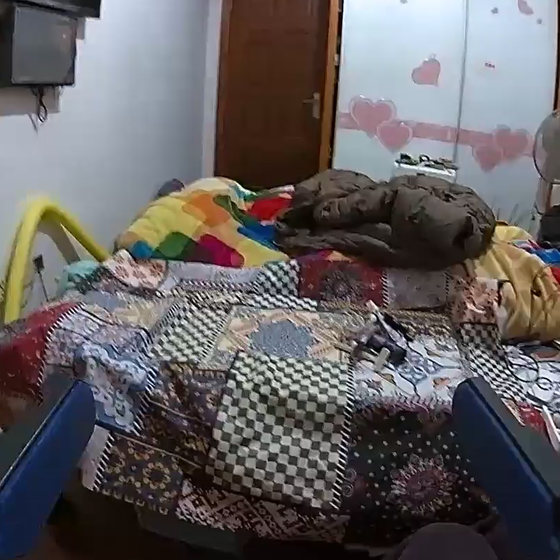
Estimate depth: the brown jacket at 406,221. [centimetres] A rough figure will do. 94 cm
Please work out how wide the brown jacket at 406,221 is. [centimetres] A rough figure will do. 21 cm
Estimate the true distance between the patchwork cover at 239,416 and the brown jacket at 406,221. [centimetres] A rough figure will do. 58 cm
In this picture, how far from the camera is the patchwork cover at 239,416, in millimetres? 607 mm
